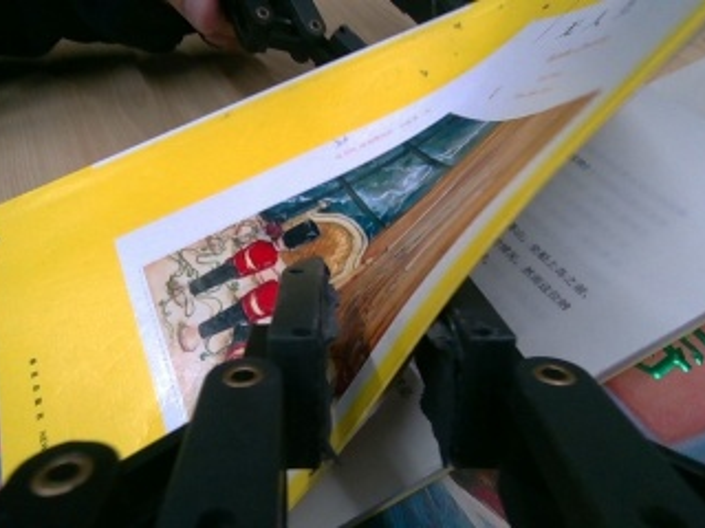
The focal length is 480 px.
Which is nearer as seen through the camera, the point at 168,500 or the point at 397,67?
the point at 168,500

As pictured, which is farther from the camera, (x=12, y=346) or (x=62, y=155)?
(x=62, y=155)

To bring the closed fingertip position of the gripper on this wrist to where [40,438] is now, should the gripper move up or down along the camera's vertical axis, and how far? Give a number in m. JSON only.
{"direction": "down", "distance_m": 0.029}

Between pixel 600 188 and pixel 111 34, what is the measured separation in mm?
268

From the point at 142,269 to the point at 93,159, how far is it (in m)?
0.169

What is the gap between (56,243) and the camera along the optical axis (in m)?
0.150

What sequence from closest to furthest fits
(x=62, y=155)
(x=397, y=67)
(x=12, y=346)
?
(x=12, y=346)
(x=397, y=67)
(x=62, y=155)

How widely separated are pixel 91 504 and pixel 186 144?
0.474 ft

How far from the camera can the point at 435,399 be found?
0.085 m

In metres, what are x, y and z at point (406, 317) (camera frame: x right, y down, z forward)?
(0.010, 0.010, 0.093)

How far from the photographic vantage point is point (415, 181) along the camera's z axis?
5.59 inches

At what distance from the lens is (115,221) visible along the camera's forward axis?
15.5 cm

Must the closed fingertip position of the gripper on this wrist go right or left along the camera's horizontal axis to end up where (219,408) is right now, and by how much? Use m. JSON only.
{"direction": "left", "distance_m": 0.021}

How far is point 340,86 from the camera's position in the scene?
0.180 metres

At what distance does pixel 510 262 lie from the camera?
0.475 ft

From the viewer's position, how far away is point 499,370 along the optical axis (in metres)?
0.074

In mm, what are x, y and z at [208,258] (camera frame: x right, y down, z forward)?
(-42, -2, 137)

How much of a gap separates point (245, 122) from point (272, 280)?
0.076 m

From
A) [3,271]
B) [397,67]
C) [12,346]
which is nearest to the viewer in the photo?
[12,346]

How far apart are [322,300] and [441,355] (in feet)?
0.077

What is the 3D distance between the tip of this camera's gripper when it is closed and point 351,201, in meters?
0.042

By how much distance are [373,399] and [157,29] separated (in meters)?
0.267

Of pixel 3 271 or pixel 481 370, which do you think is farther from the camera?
pixel 3 271

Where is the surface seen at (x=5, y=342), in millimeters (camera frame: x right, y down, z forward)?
(-91, 21, 121)

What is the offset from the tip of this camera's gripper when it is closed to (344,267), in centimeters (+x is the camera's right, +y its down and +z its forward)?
(-0.6, -0.8, 1.1)

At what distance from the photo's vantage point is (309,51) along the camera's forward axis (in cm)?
20.4

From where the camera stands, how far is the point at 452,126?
0.156 m
